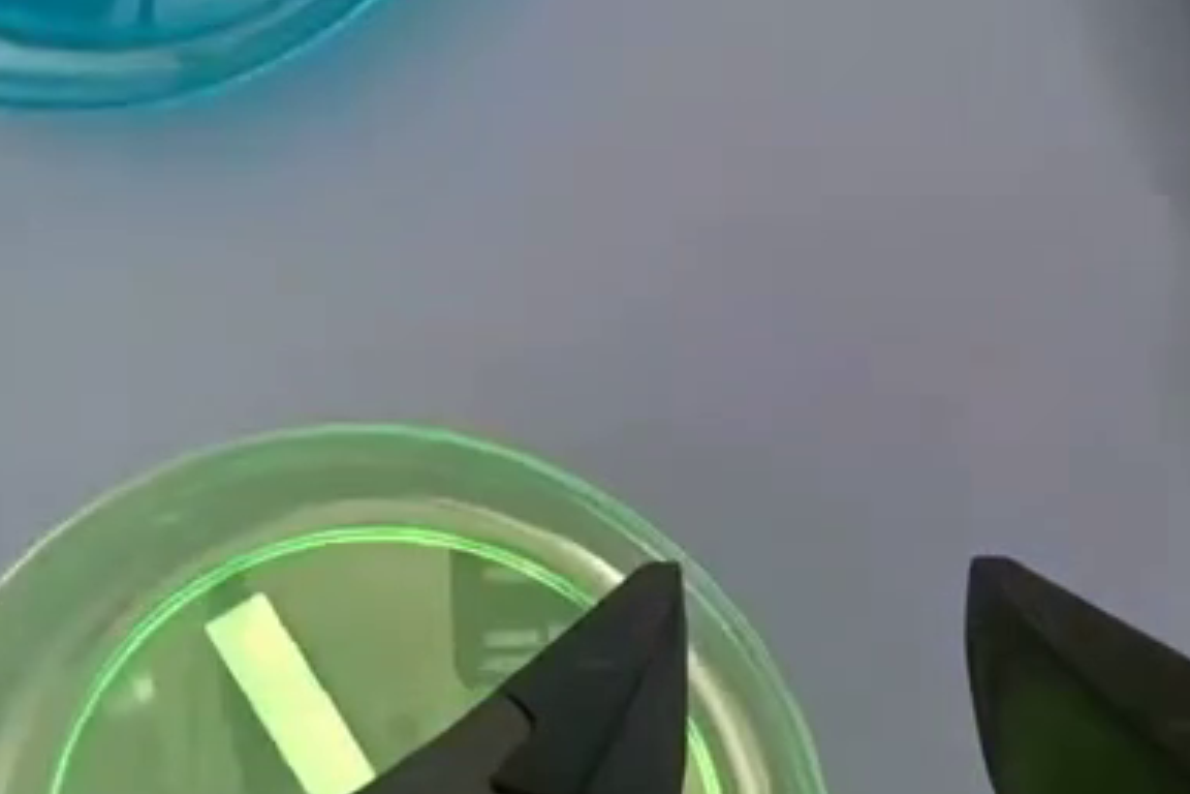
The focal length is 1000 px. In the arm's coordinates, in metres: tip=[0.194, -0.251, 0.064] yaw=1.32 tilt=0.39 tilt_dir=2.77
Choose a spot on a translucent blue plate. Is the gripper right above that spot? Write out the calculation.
Translucent blue plate: pixel (1, 1)
Spot straight below the gripper: (756, 565)
Gap right in the picture ~ -0.136 m
Gap up in the picture ~ 0.100 m
Picture right, in the arm's axes = (cos(yaw), sin(yaw)) = (cos(1.32), sin(1.32)) = (0.248, 0.969)
Picture up, in the arm's axes = (-sin(yaw), cos(yaw)) = (-0.969, 0.248)
Move = gap right * picture right + gap up * picture up = -0.136 * (0.248, 0.969) + 0.100 * (-0.969, 0.248) = (-0.131, -0.107) m
Target = tip + move = (0.194, -0.251) + (-0.131, -0.107) = (0.063, -0.358) m
Length of the move = sqrt((-0.131)**2 + (-0.107)**2) = 0.169 m
Lined up (within 0.02 m)? 0.169 >= 0.02, so no
